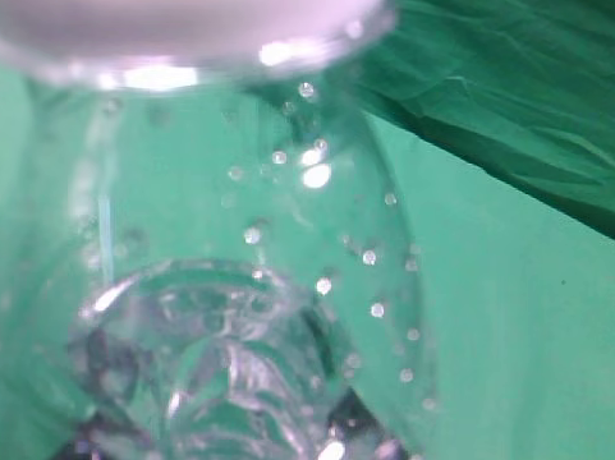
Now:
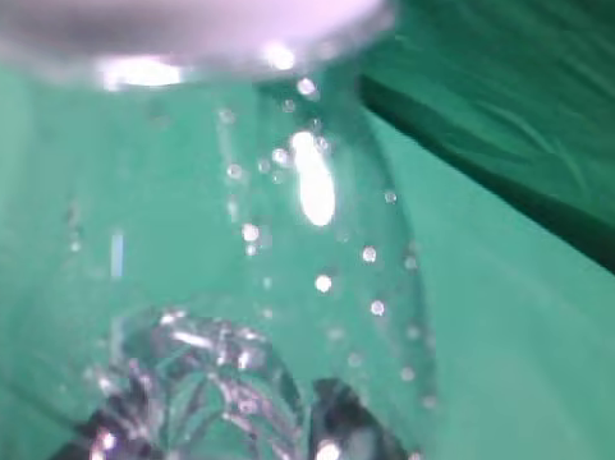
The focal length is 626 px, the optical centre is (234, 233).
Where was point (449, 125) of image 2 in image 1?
[516, 153]
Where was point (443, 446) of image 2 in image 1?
[533, 431]
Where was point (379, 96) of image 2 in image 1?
[445, 132]
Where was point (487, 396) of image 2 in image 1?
[579, 388]
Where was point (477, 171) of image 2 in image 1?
[549, 195]
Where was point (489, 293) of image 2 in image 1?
[571, 296]
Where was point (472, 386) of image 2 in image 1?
[561, 378]
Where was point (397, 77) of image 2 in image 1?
[460, 111]
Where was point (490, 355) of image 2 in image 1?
[578, 351]
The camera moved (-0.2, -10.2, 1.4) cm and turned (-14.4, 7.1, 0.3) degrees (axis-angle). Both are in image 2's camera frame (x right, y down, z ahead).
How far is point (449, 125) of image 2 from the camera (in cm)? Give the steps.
In image 1: (516, 153)
Lens distortion: small
Corrected for the turn = (516, 153) rotated by (14.4, -7.1, -0.3) degrees = (441, -9)
Shift in y = -9 − 125 = -134 px
Pixels from centre = -9 − 233 = -242 px
Depth = (focal length × move down − pixels from centre × move ahead) ÷ shift = (626 × (-10.2) − (-242) × 1.4) ÷ (-134) = (-6385.2 − (-338.8)) ÷ (-134) = -6046.4 ÷ (-134) = 45.1 cm
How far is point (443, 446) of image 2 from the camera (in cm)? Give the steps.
In image 1: (533, 431)
Lens distortion: small
Corrected for the turn = (533, 431) rotated by (14.4, -7.1, -0.3) degrees = (432, 261)
Shift in y = 261 − 446 = -185 px
Pixels from centre = 261 − 233 = 28 px
Depth = (focal length × move down − pixels from centre × move ahead) ÷ shift = (626 × (-10.2) − 28 × 1.4) ÷ (-185) = (-6385.2 − 39.2) ÷ (-185) = -6424.4 ÷ (-185) = 34.7 cm
